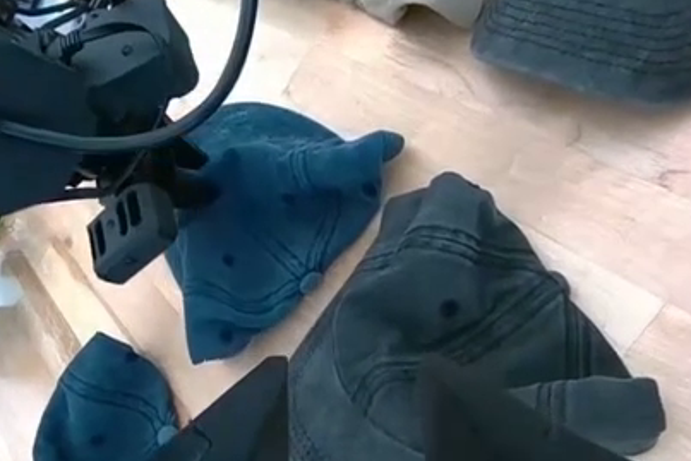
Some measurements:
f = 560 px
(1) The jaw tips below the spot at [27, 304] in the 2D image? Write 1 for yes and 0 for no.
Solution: 1.
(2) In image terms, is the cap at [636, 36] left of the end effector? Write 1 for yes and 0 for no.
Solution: 0
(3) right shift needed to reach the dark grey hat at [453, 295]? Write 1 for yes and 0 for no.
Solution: 1
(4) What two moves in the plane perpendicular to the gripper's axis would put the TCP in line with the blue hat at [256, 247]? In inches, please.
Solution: It's 1.4 in left and 2.2 in down.
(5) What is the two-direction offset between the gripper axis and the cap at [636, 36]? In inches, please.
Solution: It's 6.0 in right and 2.9 in up in the gripper's frame.
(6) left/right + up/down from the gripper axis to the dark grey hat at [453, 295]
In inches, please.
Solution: Go 2.8 in right and 1.9 in down.
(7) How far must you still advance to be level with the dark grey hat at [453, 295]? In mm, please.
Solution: 160 mm.
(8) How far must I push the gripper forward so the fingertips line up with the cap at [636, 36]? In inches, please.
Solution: Roughly 7.4 in ahead of the tips.
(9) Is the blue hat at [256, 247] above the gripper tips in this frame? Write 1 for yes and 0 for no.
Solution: 1.
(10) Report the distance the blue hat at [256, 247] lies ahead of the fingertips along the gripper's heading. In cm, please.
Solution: 27.2 cm forward.
